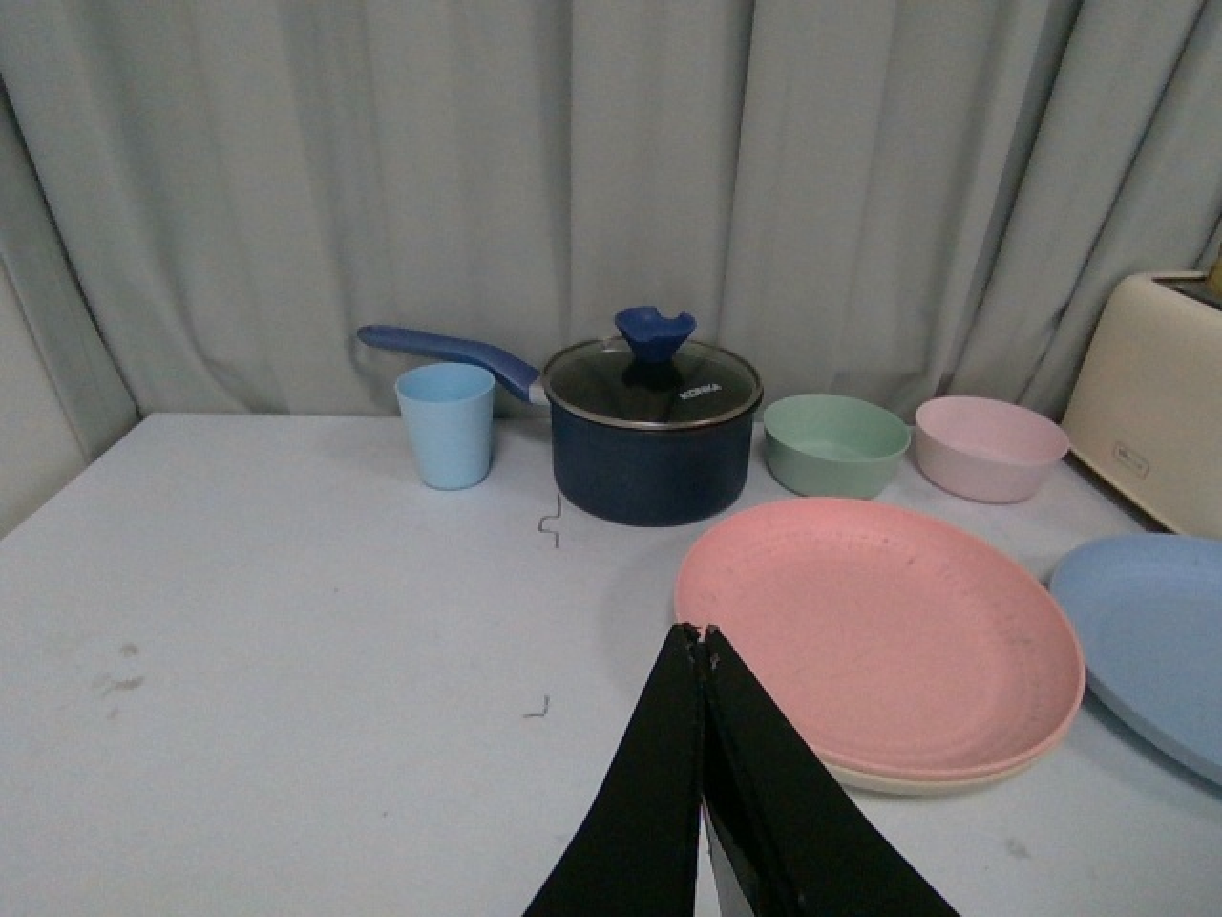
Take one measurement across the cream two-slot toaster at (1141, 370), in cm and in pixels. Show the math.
Physical span ≈ 18.9 cm
Edges: (1141, 274), (1141, 509)
Span in pixels = 509 - 274 = 235 px
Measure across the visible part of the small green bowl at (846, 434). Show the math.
Physical span ≈ 11.2 cm
Edges: (767, 442), (908, 448)
Span in pixels = sqrt((908 - 767)^2 + (448 - 442)^2) = 141 px
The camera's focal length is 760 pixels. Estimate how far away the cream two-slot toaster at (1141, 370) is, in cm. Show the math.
Distance from the camera = focal length * physical span / span in pixels = 760 * 18.9 / 235 = 61.1 cm
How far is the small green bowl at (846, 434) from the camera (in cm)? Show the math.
Distance from the camera = focal length * physical span / span in pixels = 760 * 11.2 / 141 = 60.4 cm
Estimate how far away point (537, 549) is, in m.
0.548
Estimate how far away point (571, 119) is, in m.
0.549
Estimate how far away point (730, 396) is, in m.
0.559
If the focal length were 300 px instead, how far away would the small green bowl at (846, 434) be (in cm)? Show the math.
Distance from the camera = focal length * physical span / span in pixels = 300 * 11.2 / 141 = 23.8 cm
